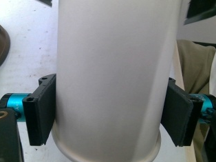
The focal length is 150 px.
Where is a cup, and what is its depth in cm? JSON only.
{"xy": [111, 75], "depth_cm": 6.7}
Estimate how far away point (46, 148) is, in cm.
18.9
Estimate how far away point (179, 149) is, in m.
0.17
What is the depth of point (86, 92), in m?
0.07
